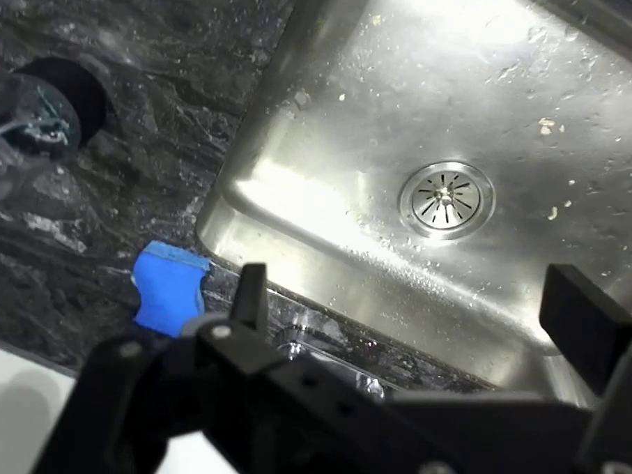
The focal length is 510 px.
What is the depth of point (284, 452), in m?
0.10
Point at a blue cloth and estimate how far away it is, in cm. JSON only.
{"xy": [171, 269], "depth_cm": 53.2}
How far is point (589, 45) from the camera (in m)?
0.52
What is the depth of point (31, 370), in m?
0.51
